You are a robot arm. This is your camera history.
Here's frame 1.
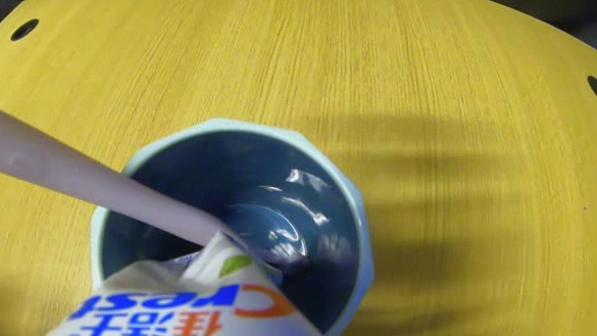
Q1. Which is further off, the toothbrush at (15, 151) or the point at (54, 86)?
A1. the point at (54, 86)

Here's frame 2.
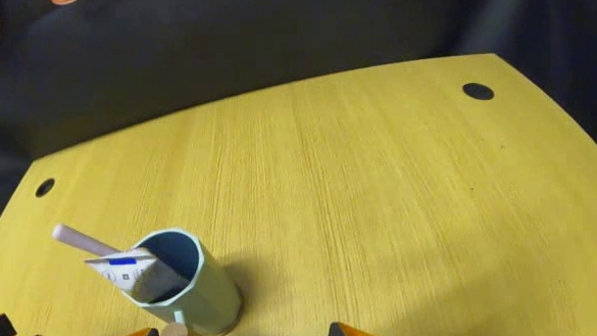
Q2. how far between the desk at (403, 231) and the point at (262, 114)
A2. approx. 13.2 inches

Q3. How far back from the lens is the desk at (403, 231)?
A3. approx. 13.1 inches

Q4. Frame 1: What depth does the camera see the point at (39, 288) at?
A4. approx. 7.1 inches

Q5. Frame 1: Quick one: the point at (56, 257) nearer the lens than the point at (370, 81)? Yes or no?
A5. yes

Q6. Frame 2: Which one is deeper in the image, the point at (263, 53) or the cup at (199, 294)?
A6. the point at (263, 53)

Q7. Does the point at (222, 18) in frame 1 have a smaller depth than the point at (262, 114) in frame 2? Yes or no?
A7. yes

